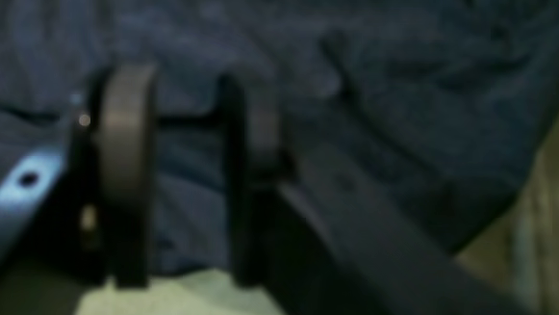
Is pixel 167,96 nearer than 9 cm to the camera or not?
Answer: No
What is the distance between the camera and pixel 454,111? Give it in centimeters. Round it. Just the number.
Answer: 20
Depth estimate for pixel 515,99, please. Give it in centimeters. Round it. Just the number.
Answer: 20
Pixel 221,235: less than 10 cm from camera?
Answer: No
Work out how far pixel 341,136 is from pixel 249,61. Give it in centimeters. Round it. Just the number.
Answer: 5
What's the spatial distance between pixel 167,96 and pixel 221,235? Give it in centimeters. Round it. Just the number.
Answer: 6
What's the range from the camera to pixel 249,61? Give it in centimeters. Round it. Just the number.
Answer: 20
